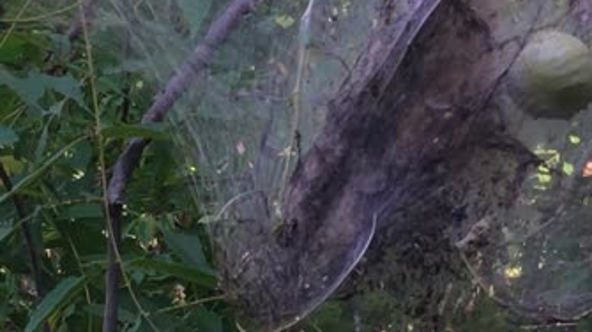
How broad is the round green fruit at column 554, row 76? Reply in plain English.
Probably around 0.045m.
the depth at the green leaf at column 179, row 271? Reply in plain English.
The green leaf at column 179, row 271 sits about 1.280m away.
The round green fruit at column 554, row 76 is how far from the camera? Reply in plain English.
The camera is 0.980m from the round green fruit at column 554, row 76.
